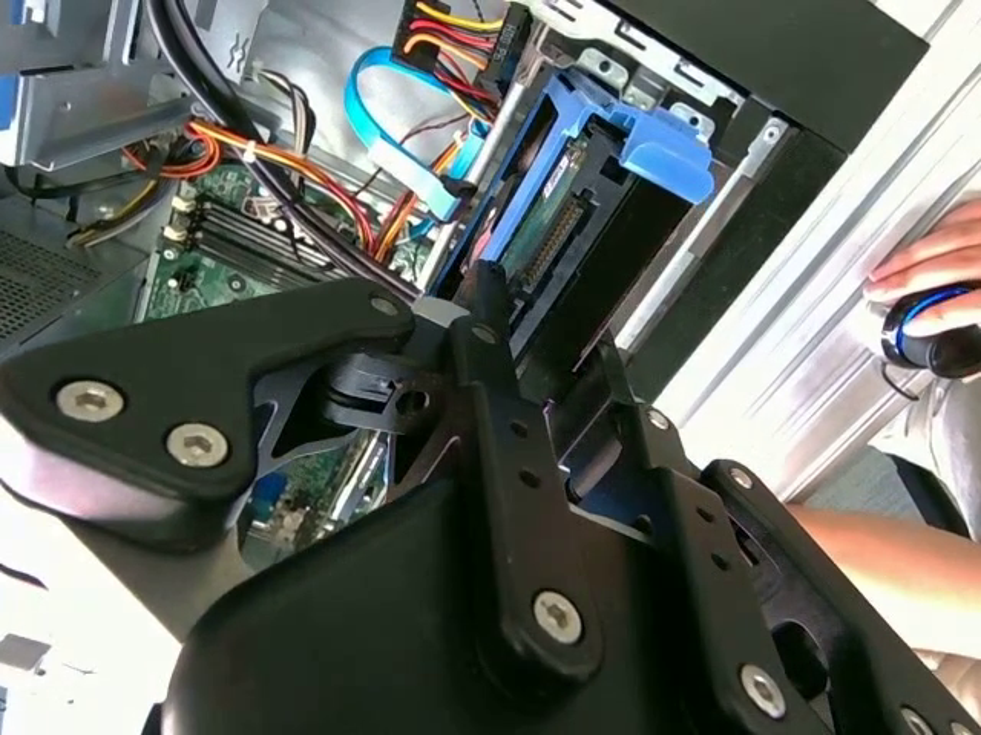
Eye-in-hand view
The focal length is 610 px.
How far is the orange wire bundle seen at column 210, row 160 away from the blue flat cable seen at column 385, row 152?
Straight line: 19.0 cm.

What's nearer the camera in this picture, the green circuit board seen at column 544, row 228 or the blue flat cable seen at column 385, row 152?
Should be the green circuit board.

